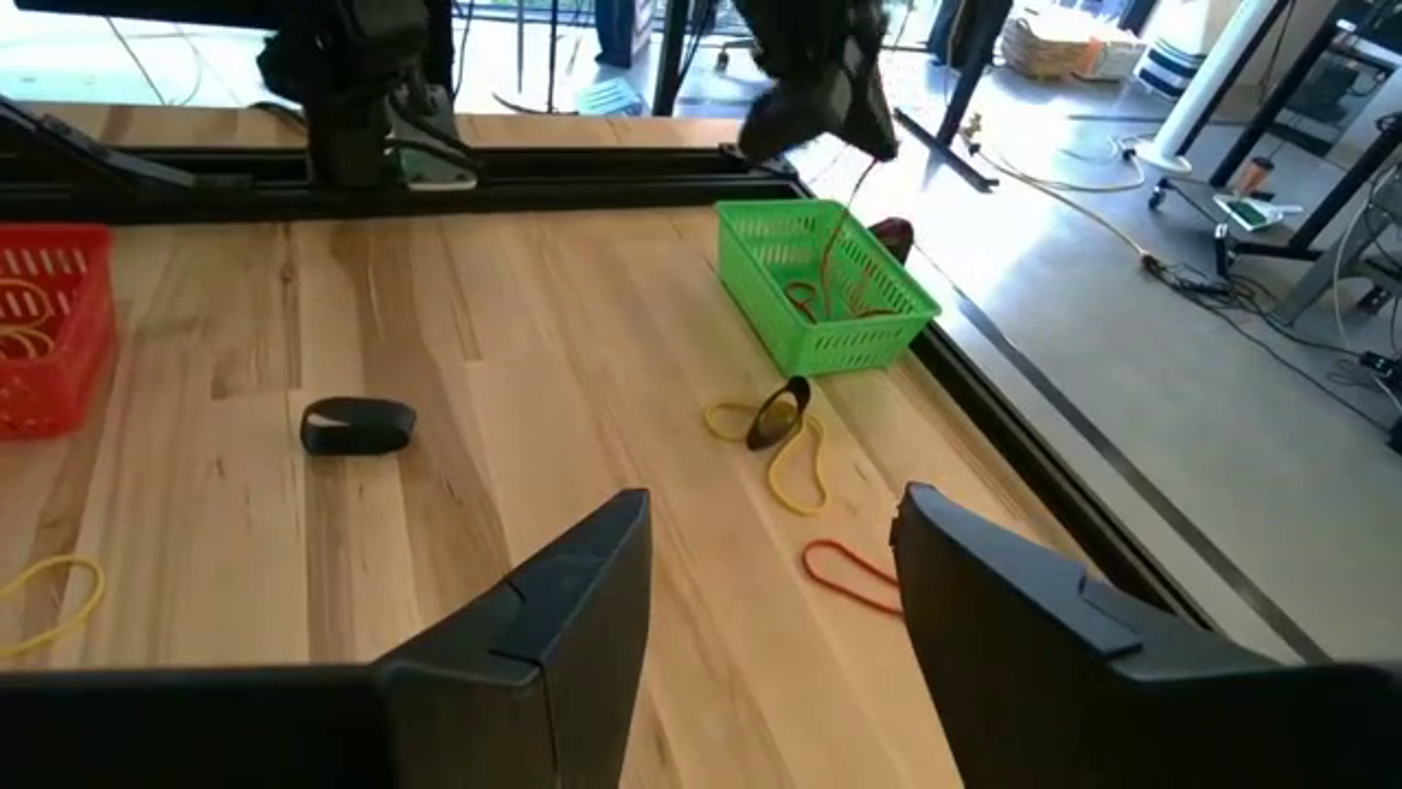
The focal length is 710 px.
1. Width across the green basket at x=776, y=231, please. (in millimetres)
165 millimetres
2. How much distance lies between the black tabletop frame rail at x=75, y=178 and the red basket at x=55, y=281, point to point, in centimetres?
10 centimetres
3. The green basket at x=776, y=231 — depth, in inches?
22 inches
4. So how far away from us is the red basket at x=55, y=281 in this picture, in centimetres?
38 centimetres
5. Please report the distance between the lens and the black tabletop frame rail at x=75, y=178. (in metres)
0.44 metres
